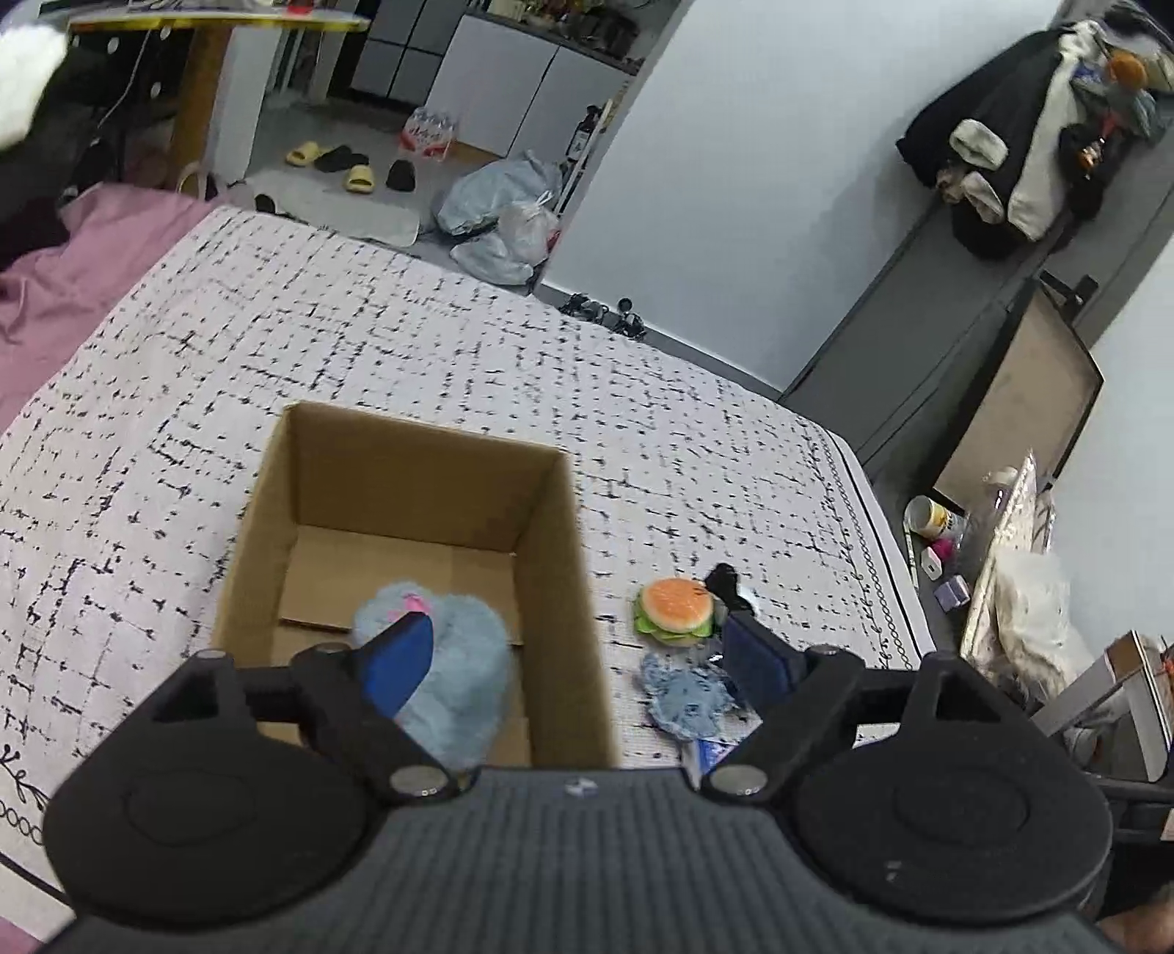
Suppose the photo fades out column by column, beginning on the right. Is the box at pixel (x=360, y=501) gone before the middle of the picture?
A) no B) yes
A) no
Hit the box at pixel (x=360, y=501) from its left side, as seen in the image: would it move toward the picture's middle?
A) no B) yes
B) yes
